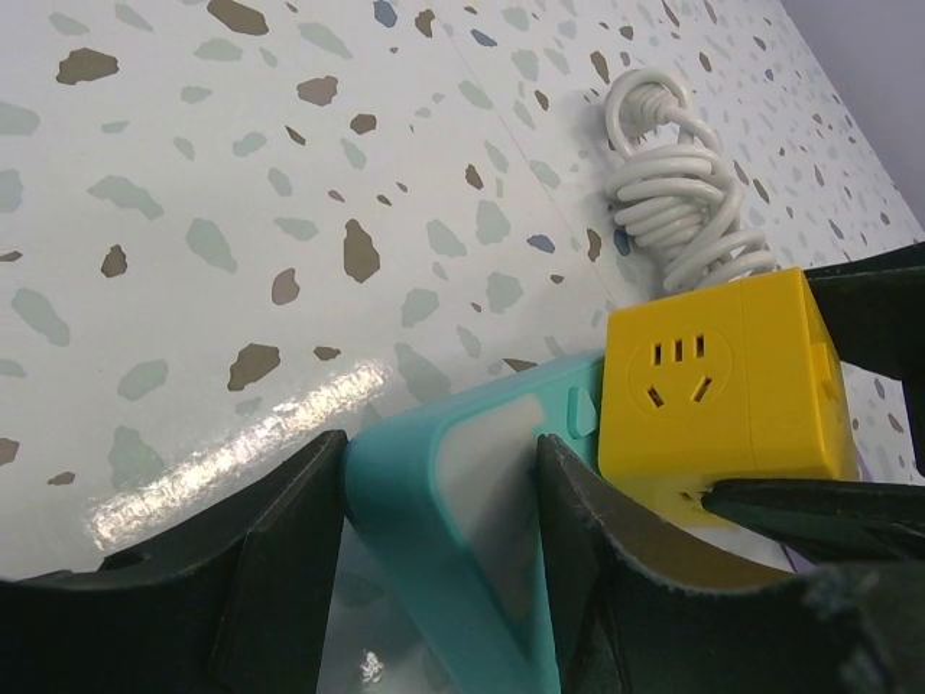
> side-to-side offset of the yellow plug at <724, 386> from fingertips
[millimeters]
My estimate is 79 millimeters to the right.
